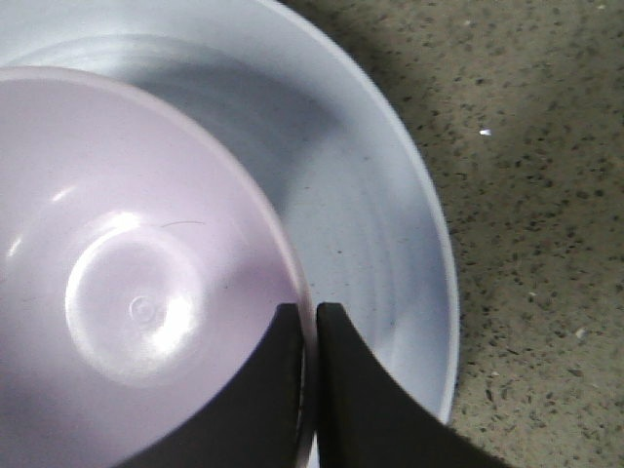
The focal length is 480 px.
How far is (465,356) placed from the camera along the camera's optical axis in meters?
0.168

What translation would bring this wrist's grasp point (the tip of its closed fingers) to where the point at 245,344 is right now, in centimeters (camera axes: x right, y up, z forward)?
(-2.1, -0.8, 2.6)

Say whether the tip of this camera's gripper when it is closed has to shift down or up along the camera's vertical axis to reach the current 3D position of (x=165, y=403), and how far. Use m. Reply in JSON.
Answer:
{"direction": "down", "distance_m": 0.028}

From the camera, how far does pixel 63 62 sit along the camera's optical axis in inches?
6.67

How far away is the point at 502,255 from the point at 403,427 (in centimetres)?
11.6

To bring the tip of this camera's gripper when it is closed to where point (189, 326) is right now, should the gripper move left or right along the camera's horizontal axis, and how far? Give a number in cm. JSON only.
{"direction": "left", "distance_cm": 4.0}

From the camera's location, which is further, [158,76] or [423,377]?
[158,76]

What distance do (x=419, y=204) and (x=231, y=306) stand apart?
6.7 centimetres

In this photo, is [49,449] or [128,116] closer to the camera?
[128,116]

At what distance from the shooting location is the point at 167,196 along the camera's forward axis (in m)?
0.145

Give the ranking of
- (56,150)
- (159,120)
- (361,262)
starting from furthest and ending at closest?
(361,262), (56,150), (159,120)

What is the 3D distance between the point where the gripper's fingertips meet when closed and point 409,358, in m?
0.042

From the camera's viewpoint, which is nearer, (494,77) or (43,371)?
(43,371)

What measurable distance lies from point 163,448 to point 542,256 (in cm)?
14.8

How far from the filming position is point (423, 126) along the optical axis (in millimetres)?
173

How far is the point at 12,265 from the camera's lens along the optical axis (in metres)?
0.152

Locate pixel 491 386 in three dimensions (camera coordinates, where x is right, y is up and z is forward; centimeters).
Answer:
(6.2, -5.7, 16.7)

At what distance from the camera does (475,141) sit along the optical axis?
172 mm

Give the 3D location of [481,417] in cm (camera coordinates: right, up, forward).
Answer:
(5.8, -6.8, 16.7)

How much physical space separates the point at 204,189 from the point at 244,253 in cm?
2.2

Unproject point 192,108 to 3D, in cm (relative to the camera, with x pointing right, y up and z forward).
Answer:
(-4.2, 3.9, 16.8)

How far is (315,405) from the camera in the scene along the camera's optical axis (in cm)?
10.3

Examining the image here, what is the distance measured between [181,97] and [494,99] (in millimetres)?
111

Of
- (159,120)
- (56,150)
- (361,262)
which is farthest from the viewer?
(361,262)

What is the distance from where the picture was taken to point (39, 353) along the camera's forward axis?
155 millimetres

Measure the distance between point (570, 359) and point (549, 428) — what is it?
0.025 metres

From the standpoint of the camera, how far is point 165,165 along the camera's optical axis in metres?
0.135
